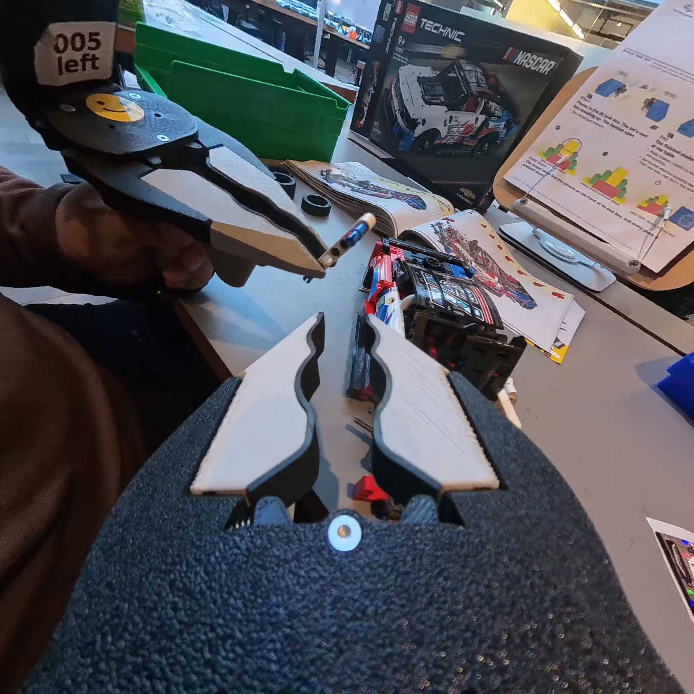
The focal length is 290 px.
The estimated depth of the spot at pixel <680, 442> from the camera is 30.8 cm.
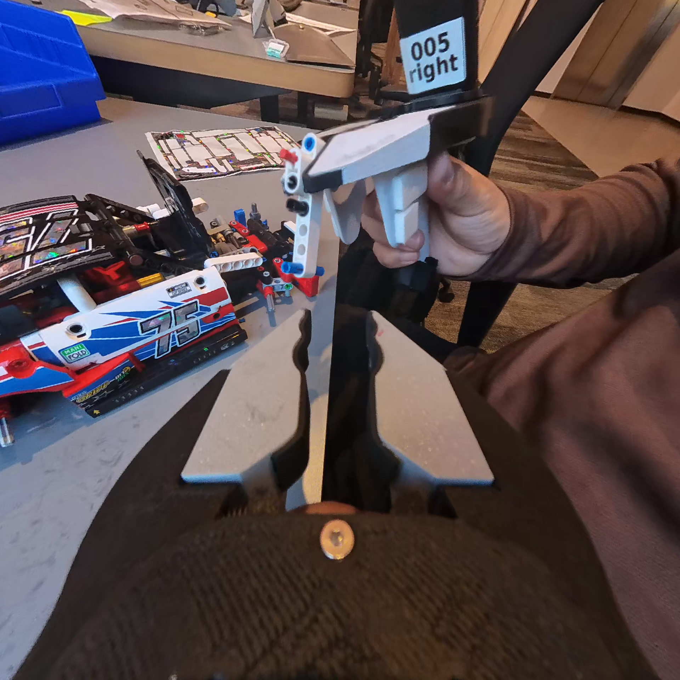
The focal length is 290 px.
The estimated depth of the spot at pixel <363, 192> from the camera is 18.0 cm.
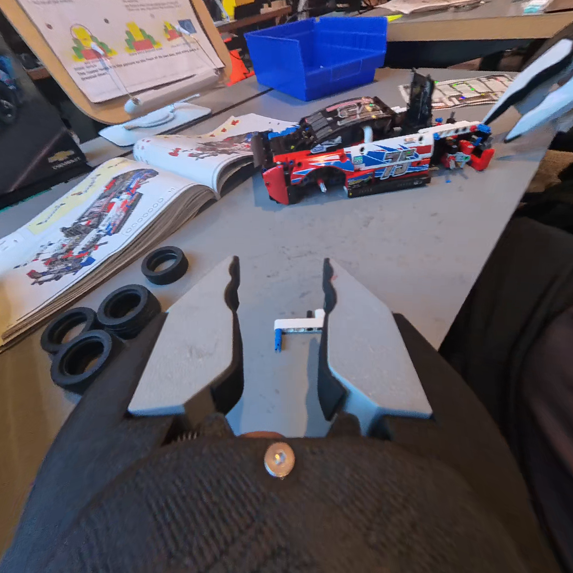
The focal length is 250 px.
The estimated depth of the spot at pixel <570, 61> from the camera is 28.5 cm.
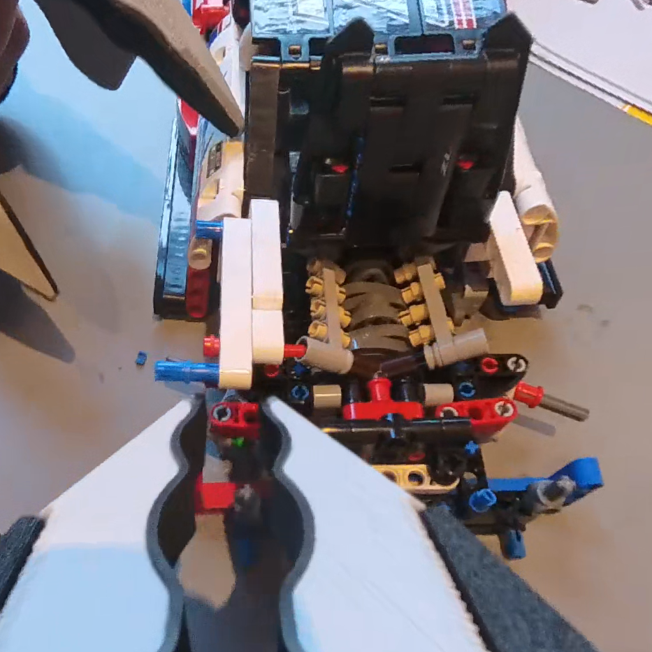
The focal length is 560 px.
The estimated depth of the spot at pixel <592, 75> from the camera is 31.6 cm.
